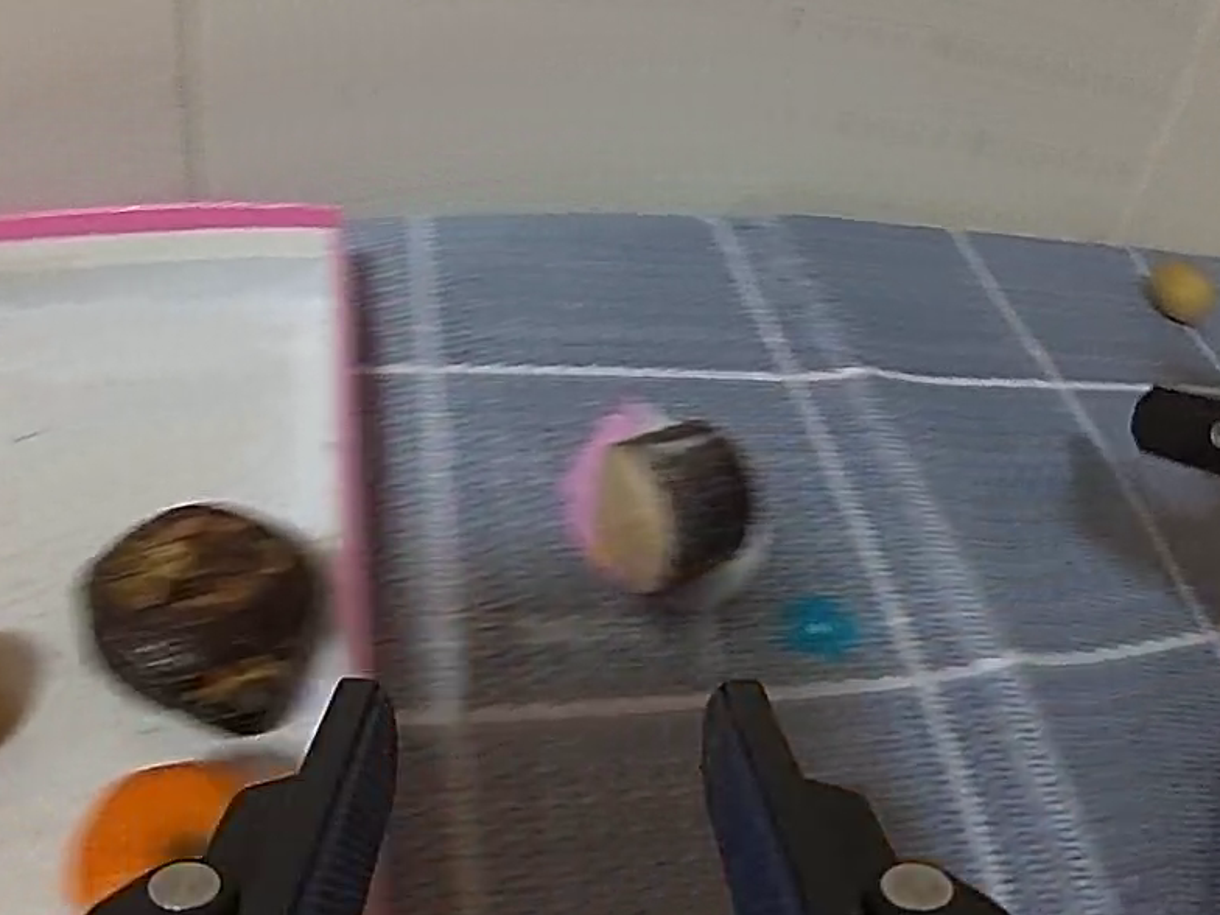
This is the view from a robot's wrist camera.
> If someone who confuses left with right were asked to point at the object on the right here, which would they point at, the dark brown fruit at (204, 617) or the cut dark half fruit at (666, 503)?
The dark brown fruit
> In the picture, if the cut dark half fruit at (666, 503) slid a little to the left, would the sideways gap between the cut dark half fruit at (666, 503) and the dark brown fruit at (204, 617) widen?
No
